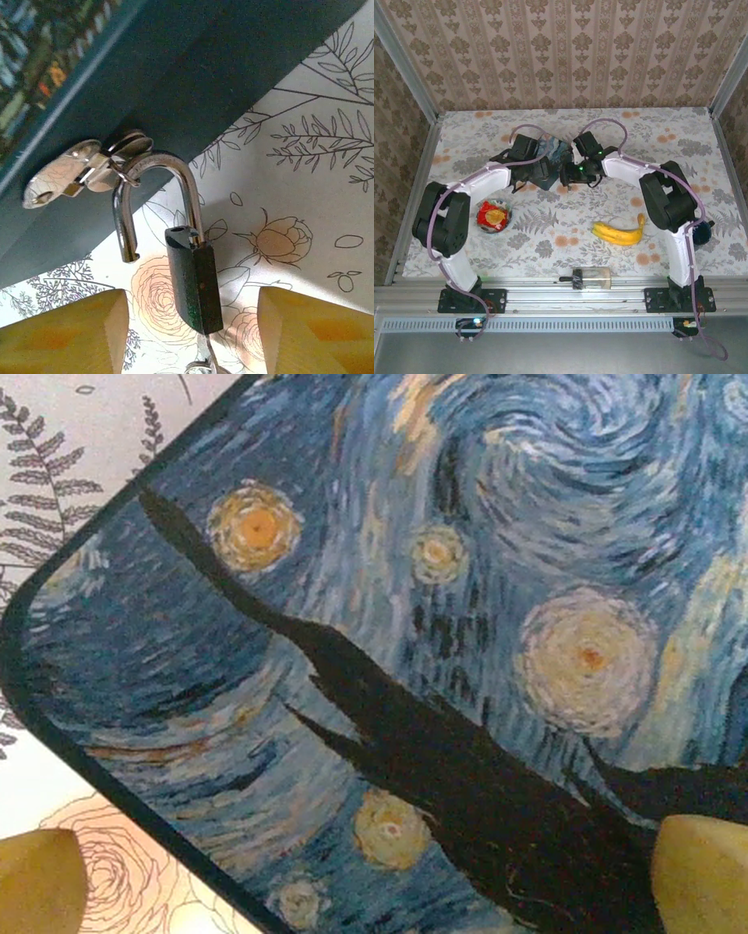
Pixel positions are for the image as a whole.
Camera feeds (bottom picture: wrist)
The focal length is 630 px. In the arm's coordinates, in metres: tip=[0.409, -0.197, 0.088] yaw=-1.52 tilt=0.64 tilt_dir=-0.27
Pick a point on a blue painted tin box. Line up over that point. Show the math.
Blue painted tin box: at (480, 558)
Spot straight below the gripper: (368, 854)
Offset right in the picture ≈ 0.016 m
Offset up in the picture ≈ 0.044 m
Picture right, in the arm's axes = (cos(yaw), sin(yaw)) = (cos(-1.52), sin(-1.52)) = (0.051, -0.999)
Picture up, in the arm's axes = (-sin(yaw), cos(yaw)) = (0.999, 0.051)
Move = offset right · picture right + offset up · picture up = 0.016 · (0.051, -0.999) + 0.044 · (0.999, 0.051) = (0.045, -0.014) m
New position = tip + move = (0.409, -0.197) + (0.045, -0.014) = (0.454, -0.211) m
Distance to move = √(0.045² + (-0.014)²) = 0.047 m
Lined up before moving (within 0.02 m)? 0.047 ≥ 0.02, so no
